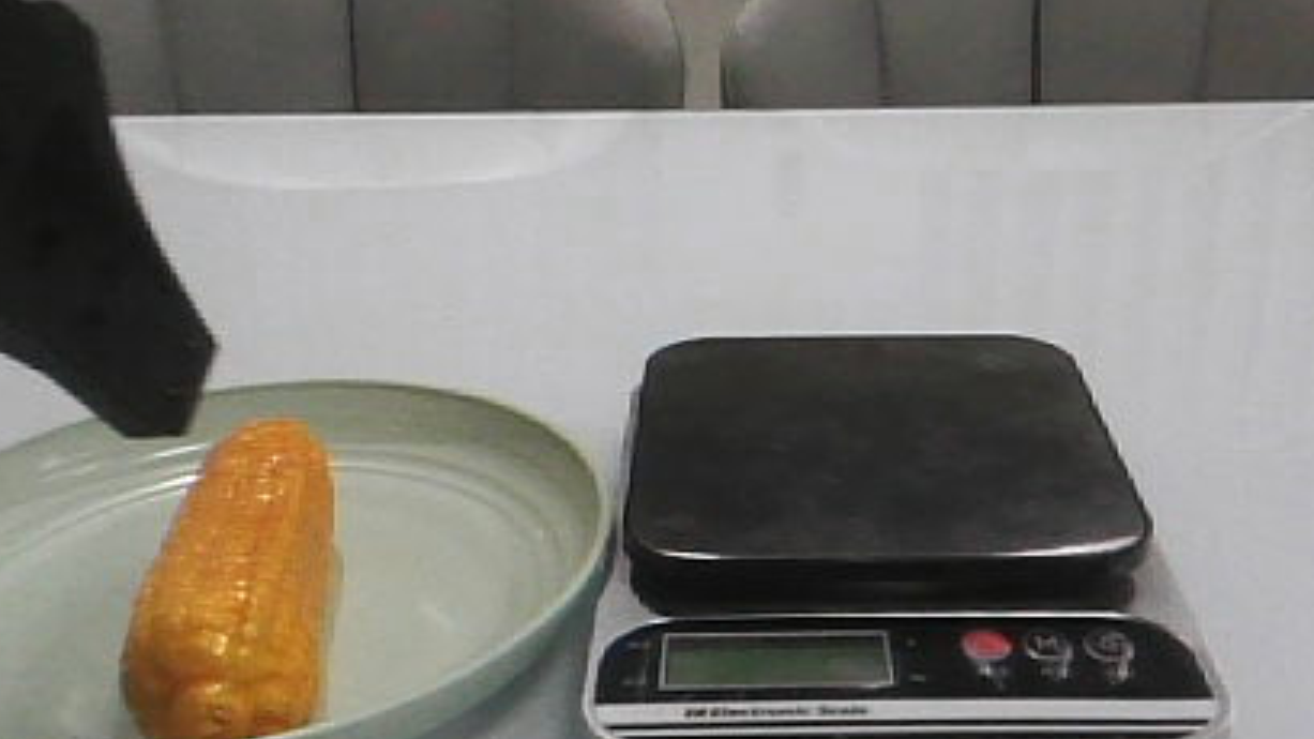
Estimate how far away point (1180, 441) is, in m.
0.54
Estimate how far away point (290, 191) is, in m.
0.83
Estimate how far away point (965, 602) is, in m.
0.39
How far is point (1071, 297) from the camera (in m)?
0.67
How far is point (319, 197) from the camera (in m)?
0.82
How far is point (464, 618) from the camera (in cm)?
42.8
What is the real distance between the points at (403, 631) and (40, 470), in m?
0.14
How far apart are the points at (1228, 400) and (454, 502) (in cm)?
27.9
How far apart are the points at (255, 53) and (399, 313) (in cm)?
61.4
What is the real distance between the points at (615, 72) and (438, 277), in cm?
46.0
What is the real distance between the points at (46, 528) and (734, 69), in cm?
73.6
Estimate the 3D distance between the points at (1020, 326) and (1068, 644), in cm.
28.4
